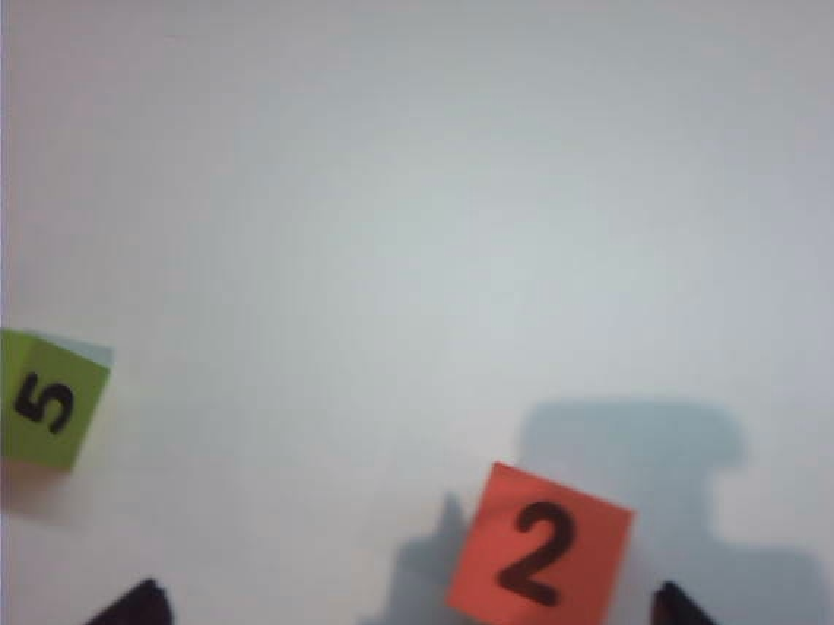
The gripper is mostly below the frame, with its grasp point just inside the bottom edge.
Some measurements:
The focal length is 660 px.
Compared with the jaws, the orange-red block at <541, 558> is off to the right.
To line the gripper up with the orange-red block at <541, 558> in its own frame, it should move 29 mm to the right and 91 mm down.
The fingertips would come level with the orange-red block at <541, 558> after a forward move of 88 mm.
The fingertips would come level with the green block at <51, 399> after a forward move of 171 mm.
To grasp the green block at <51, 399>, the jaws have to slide left.
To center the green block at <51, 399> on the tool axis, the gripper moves 179 mm to the left and 89 mm down.
